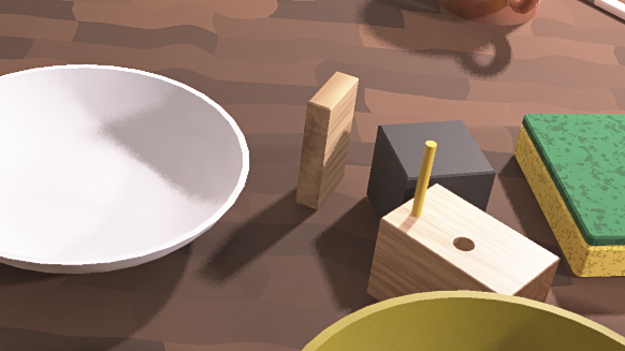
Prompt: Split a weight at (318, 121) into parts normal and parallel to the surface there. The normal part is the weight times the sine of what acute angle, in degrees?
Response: approximately 0°

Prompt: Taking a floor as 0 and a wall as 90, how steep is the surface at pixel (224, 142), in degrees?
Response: approximately 56°

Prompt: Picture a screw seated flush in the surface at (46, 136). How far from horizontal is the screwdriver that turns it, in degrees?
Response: approximately 61°

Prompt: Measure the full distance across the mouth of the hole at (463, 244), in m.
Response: approximately 0.009 metres

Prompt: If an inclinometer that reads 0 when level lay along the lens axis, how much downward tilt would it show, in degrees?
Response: approximately 37°

